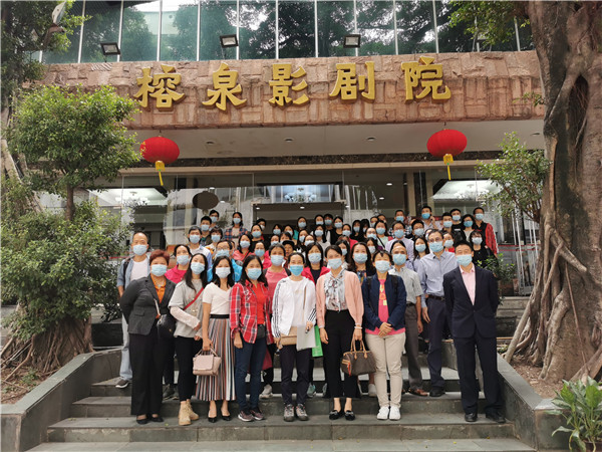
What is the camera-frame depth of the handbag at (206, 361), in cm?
444.0
